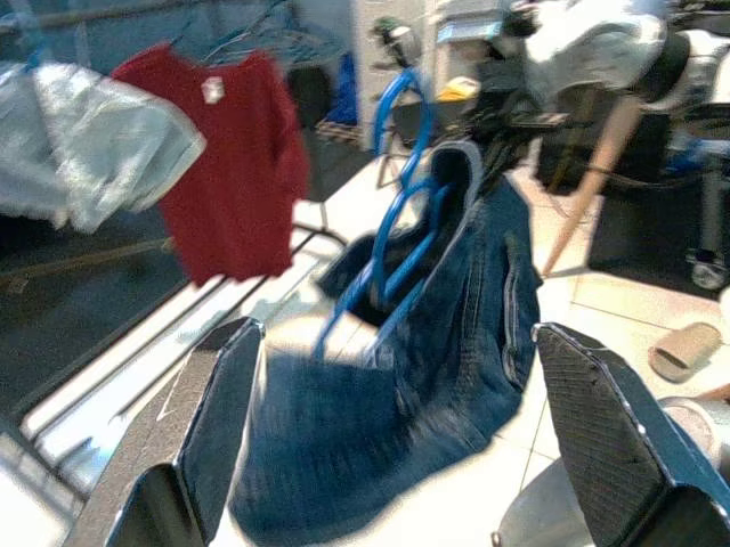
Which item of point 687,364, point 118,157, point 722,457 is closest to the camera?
point 722,457

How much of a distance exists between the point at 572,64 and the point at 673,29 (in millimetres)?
71

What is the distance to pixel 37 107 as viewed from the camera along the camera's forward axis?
0.732 metres

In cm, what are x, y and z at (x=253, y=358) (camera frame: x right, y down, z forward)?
(-2.6, 1.9, 10.7)

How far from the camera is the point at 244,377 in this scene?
0.099 metres

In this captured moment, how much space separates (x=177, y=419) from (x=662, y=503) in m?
0.074

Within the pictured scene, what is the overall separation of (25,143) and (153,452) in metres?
0.876

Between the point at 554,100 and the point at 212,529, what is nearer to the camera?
the point at 212,529

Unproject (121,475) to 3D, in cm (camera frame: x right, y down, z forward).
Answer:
(-3.4, 2.8, 6.4)

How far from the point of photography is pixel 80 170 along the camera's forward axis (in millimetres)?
745

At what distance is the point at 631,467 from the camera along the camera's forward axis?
7.3 cm

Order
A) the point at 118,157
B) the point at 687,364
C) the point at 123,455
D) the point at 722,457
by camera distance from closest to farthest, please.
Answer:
the point at 123,455
the point at 722,457
the point at 118,157
the point at 687,364

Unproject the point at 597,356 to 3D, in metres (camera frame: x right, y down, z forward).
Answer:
(0.045, 0.016, 0.090)

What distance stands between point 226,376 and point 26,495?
109.7 centimetres

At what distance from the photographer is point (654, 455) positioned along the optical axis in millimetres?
69

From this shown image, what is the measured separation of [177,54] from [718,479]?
1.022m

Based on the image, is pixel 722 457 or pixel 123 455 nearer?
pixel 123 455

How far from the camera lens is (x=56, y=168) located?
75.9cm

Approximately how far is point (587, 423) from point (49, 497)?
110.6 centimetres

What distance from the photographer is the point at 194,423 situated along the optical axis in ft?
0.238

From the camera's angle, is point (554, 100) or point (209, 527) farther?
point (554, 100)

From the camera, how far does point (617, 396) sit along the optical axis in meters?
0.080

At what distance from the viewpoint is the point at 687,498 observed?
0.212ft
